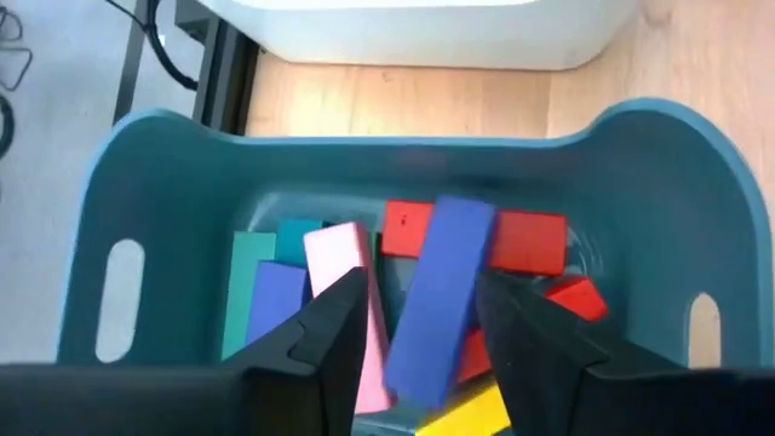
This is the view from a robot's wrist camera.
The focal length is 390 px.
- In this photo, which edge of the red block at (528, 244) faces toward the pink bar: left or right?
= left
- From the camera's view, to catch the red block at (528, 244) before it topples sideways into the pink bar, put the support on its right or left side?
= left
